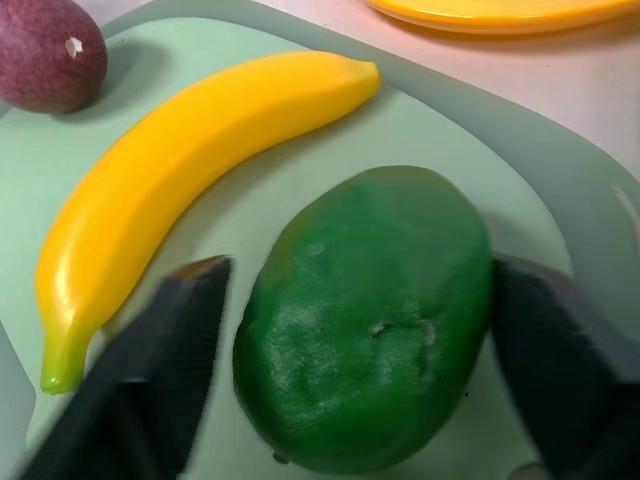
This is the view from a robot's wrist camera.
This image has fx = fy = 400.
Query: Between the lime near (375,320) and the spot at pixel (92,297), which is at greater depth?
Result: the spot at pixel (92,297)
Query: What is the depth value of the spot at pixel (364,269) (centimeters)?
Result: ~7.8cm
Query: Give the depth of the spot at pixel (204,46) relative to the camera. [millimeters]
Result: ~219mm
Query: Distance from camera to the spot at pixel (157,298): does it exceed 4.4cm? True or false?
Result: true
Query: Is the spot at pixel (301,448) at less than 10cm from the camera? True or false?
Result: true
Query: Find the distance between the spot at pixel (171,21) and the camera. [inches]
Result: ~9.5in
